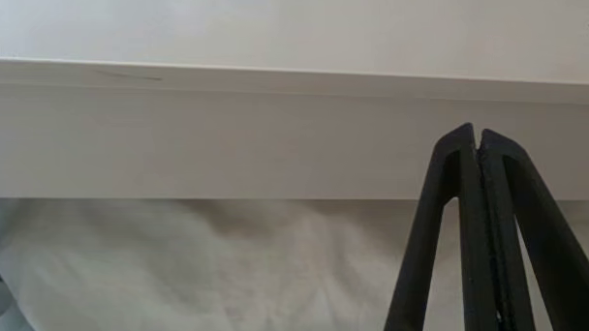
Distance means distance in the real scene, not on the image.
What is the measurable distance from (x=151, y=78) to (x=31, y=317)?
0.421 metres

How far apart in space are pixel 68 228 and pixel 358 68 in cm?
42.7

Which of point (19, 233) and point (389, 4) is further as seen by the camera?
point (19, 233)

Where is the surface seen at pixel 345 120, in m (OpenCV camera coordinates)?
(0.029, -0.025, 0.344)

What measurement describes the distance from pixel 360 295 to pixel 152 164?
32.2 cm

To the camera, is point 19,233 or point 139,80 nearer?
point 139,80

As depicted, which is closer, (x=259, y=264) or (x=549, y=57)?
(x=549, y=57)

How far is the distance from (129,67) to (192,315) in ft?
1.269

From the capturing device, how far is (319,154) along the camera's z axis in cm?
36.4

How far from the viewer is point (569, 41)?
13.57 inches

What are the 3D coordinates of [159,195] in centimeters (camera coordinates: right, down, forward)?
(-7.7, 1.7, 39.4)

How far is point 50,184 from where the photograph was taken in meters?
0.389

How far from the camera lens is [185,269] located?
0.649m

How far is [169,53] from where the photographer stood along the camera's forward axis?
329 millimetres

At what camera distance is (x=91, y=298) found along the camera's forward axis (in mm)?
660

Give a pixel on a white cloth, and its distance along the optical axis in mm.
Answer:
(191,322), 661 mm

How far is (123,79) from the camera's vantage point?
0.329 m

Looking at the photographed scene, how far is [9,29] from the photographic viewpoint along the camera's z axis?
0.341 metres
